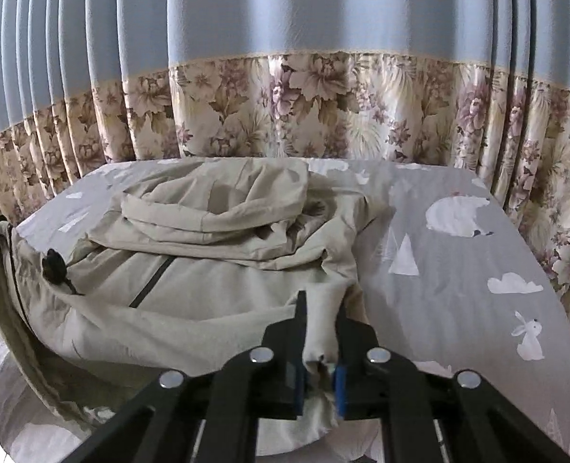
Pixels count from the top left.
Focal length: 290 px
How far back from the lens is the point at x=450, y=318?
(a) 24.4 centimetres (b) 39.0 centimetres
a
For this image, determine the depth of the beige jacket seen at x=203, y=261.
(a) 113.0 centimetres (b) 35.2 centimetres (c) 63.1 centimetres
b
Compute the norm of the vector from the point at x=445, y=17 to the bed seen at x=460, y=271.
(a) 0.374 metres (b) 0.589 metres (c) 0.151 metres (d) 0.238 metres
b
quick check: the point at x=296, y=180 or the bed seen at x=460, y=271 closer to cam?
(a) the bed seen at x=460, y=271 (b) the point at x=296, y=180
a
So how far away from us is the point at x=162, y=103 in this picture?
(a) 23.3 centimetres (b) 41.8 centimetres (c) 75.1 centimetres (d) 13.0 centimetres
c
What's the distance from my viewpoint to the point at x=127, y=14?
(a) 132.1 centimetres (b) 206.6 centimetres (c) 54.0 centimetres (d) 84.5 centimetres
c
